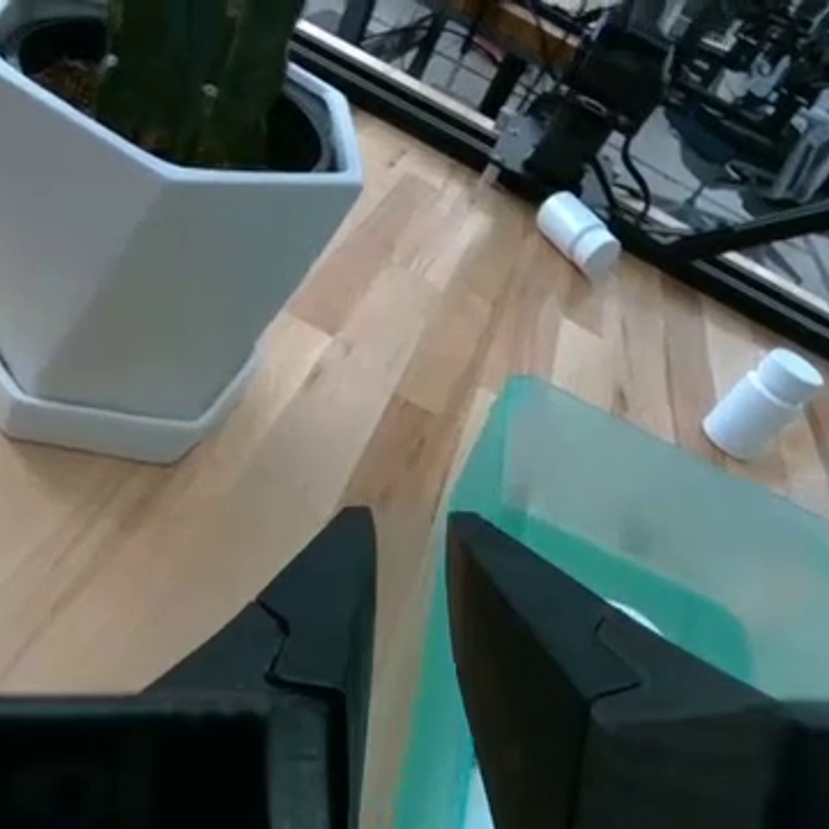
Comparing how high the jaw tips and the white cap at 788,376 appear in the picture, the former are lower.
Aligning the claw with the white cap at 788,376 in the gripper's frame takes 26.0 cm to the right and 7.5 cm down.
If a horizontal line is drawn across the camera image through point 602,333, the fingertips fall below it.
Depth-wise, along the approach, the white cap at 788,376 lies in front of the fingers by 34.6 cm.
